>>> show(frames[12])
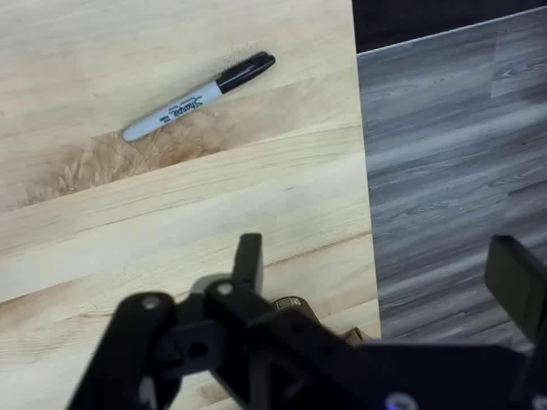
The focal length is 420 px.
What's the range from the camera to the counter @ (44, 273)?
39.9 cm
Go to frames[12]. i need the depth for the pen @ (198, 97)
33.8 cm
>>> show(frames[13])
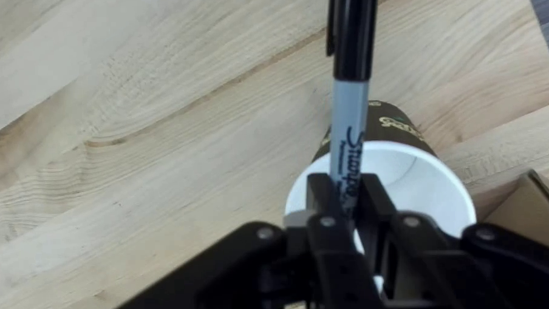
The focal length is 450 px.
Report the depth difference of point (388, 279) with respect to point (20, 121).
-22.1 cm
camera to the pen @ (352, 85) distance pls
14.8 cm
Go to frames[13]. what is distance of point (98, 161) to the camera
35.9 cm
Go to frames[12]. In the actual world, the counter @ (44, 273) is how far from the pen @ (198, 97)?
22.1 cm
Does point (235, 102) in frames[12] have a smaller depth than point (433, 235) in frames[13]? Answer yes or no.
no
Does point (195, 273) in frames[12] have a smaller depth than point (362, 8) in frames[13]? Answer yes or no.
no
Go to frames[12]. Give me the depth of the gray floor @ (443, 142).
153.4 cm
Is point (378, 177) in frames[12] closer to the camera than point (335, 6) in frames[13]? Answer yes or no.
no
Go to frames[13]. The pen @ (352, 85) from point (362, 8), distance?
2.4 cm
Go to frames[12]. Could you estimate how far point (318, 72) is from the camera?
36.1 cm
